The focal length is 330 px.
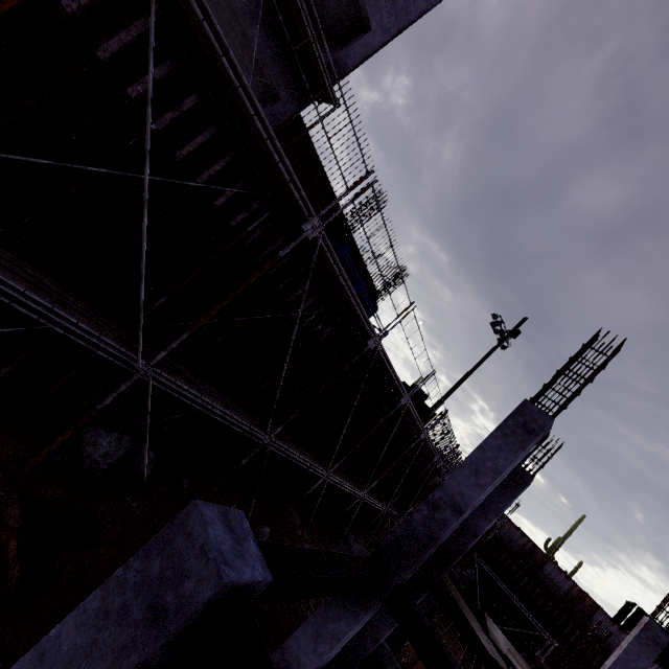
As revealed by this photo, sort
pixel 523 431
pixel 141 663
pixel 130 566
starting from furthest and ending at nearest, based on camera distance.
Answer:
pixel 523 431 > pixel 130 566 > pixel 141 663

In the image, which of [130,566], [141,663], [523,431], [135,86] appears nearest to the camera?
[141,663]

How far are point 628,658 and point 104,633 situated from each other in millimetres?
16156

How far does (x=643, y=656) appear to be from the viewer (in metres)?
10.6

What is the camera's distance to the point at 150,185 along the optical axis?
228 inches

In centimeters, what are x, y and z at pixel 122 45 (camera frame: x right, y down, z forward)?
(-299, -408, 472)

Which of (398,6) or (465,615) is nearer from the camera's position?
(465,615)

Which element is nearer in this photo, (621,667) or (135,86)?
(135,86)

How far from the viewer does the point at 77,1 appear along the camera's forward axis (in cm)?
429

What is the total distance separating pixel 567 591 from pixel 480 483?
32617 mm

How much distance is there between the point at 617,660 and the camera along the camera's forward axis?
35.2ft

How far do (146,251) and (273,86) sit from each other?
771cm

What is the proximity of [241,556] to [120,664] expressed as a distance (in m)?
0.84

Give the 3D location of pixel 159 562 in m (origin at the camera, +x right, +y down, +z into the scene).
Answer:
(-1.20, 1.56, 2.29)

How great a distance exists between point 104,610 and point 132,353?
3.96m

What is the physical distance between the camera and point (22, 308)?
169 inches

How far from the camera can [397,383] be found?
1113cm

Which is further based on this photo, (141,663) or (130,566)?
(130,566)

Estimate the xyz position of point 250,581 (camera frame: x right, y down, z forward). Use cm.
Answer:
(-58, 170, 230)

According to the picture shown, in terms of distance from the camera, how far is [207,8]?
3826 millimetres

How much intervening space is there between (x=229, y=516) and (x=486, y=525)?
9855 mm

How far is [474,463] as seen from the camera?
6.38m

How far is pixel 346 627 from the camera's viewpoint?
5.74 meters
